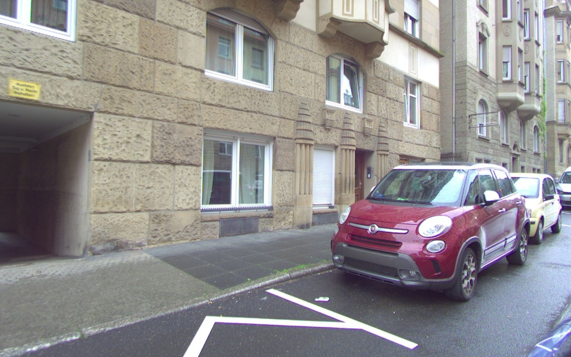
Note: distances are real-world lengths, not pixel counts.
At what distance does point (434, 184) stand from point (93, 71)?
656 centimetres

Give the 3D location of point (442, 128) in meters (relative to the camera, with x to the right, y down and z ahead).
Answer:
(7.64, -2.36, 17.96)

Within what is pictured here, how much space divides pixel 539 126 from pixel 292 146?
25684mm

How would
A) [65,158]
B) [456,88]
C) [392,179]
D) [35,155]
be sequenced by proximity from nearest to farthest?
[392,179]
[65,158]
[35,155]
[456,88]

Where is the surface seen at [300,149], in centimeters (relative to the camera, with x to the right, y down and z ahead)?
(37, -69, 895)

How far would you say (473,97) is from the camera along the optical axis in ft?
57.1

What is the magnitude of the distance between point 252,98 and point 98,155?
354 cm

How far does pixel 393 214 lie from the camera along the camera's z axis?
452 cm

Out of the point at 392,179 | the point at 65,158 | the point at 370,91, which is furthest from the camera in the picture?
the point at 370,91

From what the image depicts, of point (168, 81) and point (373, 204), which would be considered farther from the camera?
point (168, 81)

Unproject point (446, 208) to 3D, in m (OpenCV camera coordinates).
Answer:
(1.95, 0.36, 4.50)

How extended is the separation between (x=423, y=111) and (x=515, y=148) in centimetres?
1145

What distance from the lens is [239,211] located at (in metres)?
7.79

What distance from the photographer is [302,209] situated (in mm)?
8901

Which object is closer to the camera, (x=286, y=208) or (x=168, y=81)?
(x=168, y=81)

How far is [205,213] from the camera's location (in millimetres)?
7194

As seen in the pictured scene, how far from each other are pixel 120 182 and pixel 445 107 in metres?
16.3

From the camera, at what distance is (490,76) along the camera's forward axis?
1916 cm

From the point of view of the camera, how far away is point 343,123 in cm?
1033

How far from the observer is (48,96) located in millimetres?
5147

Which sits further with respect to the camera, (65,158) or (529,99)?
(529,99)

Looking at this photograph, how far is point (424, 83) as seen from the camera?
13913 mm

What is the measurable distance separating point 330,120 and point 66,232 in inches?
266
